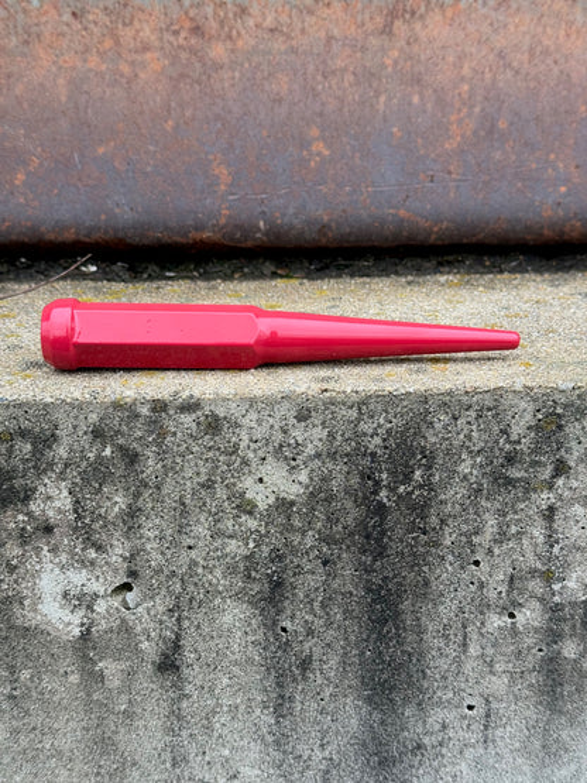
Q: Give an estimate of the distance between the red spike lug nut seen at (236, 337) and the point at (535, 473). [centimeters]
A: I'd say 7.9 cm.
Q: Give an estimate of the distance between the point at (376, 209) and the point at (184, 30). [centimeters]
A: I'd say 7.5 cm.
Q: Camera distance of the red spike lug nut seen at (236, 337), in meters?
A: Roughly 0.253 m.
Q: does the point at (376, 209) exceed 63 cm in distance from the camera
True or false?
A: false
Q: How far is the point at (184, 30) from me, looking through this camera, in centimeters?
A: Roughly 29.7 cm from the viewpoint.
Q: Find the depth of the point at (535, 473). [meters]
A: 0.256 m.
